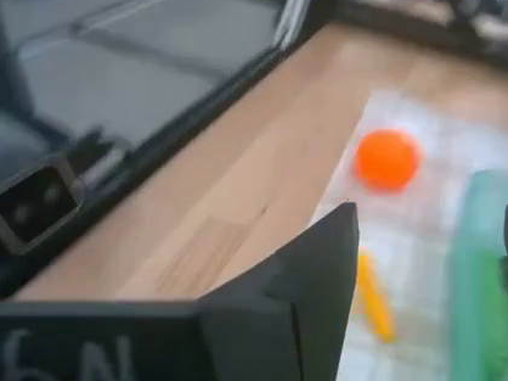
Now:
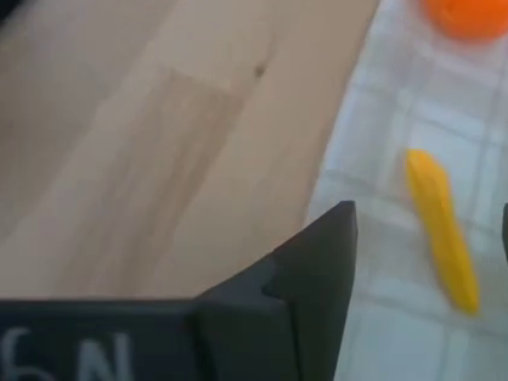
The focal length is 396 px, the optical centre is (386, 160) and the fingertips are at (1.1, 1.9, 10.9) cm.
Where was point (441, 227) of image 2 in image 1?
[368, 291]
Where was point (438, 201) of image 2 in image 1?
[366, 276]
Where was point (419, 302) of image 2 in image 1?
[357, 340]
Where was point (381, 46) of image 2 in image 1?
[333, 194]
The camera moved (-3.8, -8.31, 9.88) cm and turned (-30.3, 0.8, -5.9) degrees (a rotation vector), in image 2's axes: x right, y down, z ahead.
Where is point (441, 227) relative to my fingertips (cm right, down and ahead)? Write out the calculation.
Match in image 1: (368, 291)
Lens distortion: small
With the camera's turn undone = (368, 291) rotated by (30.3, -0.8, 5.9) degrees = (361, 73)
Parallax in y = 73 − 227 = -154 px
Pixels from centre = 73 − 160 = -87 px
Depth = (focal length × move down − pixels from centre × move ahead) / parallax = (396 × (-8.31) − (-87) × 9.88) / (-154) = (-3290.76 − (-859.56)) / (-154) = -2431.2 / (-154) = 15.8 cm
Right of the camera = (x − centre x) × depth / focal length = (441 − 386) × 15.8 / 396 = 2.2 cm
Down from the camera = (y − centre y) × depth / focal length = (227 − 160) × 15.8 / 396 = 2.7 cm
Offset = (right, down, depth) − fingertips = (2.2, 2.7, 15.8) − (1.1, 1.9, 10.9) = (1.1, 0.8, 4.9) cm
Between the fingers? no
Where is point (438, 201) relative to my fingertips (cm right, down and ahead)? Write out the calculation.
Match in image 1: (366, 276)
Lens distortion: small
With the camera's turn undone = (366, 276) rotated by (30.3, -0.8, 5.9) degrees = (360, 59)
Parallax in y = 59 − 201 = -142 px
Pixels from centre = 59 − 160 = -101 px
Depth = (focal length × move down − pixels from centre × move ahead) / parallax = (396 × (-8.31) − (-101) × 9.88) / (-142) = (-3290.76 − (-997.88)) / (-142) = -2292.88 / (-142) = 16.1 cm
Right of the camera = (x − centre x) × depth / focal length = (438 − 386) × 16.1 / 396 = 2.1 cm
Down from the camera = (y − centre y) × depth / focal length = (201 − 160) × 16.1 / 396 = 1.7 cm
Offset = (right, down, depth) − fingertips = (2.1, 1.7, 16.1) − (1.1, 1.9, 10.9) = (1.0, -0.2, 5.2) cm
Between the fingers? no
